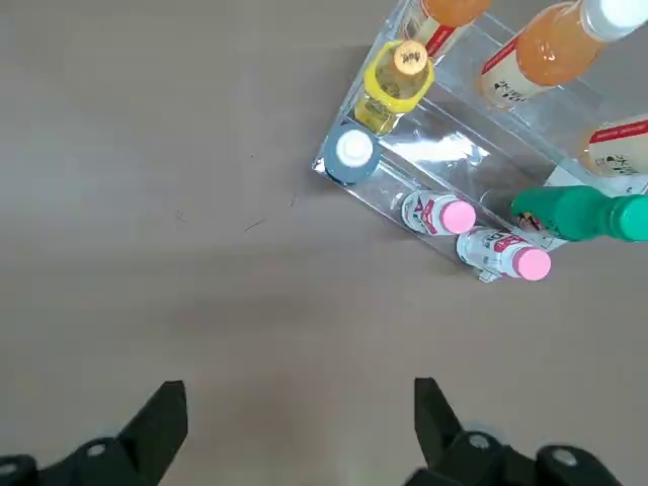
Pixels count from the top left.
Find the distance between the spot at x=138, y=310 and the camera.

Approximately 677mm.

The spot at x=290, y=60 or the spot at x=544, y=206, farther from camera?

The spot at x=290, y=60.

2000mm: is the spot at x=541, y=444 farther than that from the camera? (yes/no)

No.

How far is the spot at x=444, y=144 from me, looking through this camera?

Approximately 554mm.

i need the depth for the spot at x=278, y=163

Approximately 643mm.

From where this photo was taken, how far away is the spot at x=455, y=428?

Approximately 106mm.

